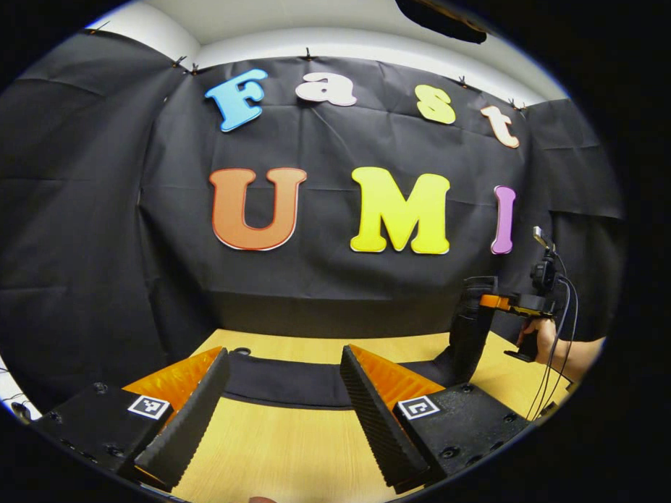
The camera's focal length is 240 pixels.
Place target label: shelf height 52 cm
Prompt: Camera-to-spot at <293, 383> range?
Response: Roughly 44.5 cm from the viewpoint.

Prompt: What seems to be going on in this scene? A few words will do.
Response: Demonstrating or testing a hand-held gripper

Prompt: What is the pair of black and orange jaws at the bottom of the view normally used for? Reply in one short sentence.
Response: They are used for gripping and picking up objects.

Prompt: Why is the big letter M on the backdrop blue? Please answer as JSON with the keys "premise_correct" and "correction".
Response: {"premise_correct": false, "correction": "The big letter M is yellow, not blue."}

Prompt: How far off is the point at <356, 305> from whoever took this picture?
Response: The depth is 71.5 cm.

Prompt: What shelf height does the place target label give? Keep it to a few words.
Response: 52 cm

